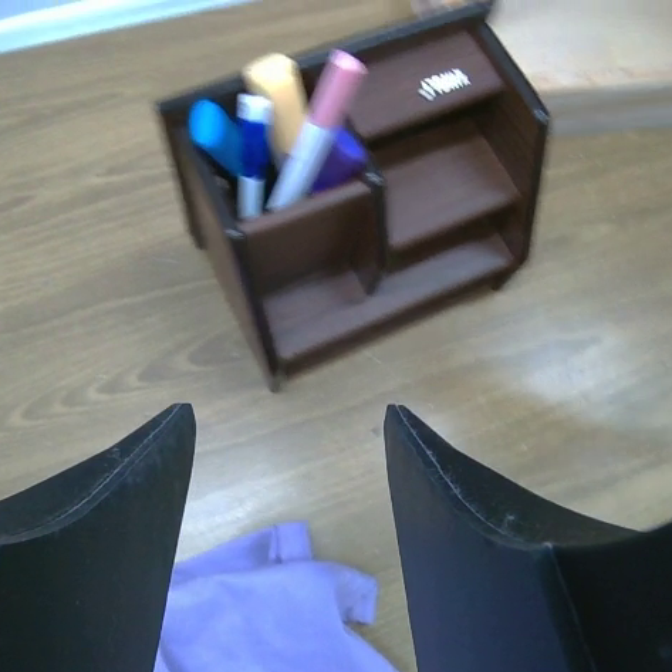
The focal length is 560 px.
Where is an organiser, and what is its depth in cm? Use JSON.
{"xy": [326, 273], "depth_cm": 35.2}
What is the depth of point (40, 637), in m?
0.067
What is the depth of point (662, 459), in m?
0.369
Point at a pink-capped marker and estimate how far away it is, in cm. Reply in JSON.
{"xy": [344, 71], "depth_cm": 22.9}
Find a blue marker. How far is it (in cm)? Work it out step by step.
Pixel: (215, 134)
Edge pixels: (191, 108), (241, 158)
Size in pixels = √((241 - 191)² + (158 - 108)²) = 71 px
Actual size ≈ 3.3 cm
Depth = focal length × actual size / size in pixels = 560 × 3.3 / 71 = 26.0 cm
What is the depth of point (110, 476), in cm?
9.5
